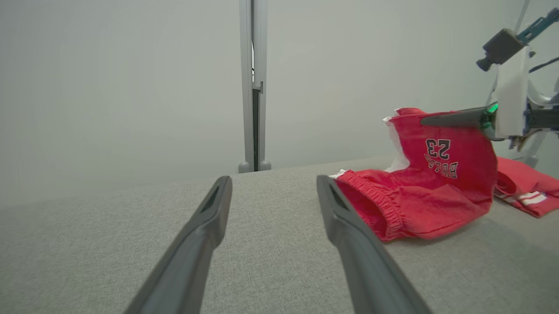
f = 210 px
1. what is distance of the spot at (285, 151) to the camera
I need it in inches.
Approx. 30.8 inches.
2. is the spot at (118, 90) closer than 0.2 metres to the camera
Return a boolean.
False
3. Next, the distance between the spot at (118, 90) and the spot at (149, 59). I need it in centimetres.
Approx. 11.7 centimetres.
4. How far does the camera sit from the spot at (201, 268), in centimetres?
Approx. 6.6 centimetres.
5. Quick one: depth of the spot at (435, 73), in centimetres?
Approx. 81.0 centimetres.
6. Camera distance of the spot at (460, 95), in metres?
Approx. 0.897 metres.
